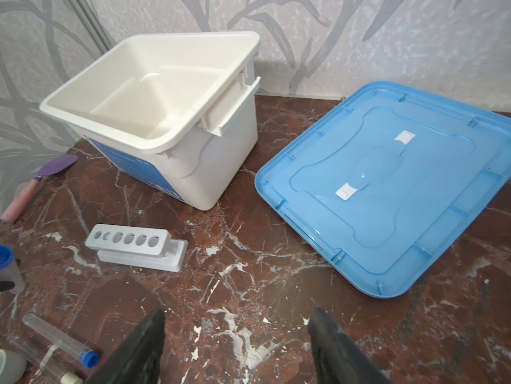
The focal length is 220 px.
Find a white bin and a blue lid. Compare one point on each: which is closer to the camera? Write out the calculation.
White bin: at (160, 103), depth ≈ 53.4 cm
Blue lid: at (381, 183), depth ≈ 32.0 cm
Depths: 32.0 < 53.4
Answer: blue lid
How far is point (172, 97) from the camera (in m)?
0.51
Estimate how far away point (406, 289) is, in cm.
23.3
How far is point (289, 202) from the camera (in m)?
0.34
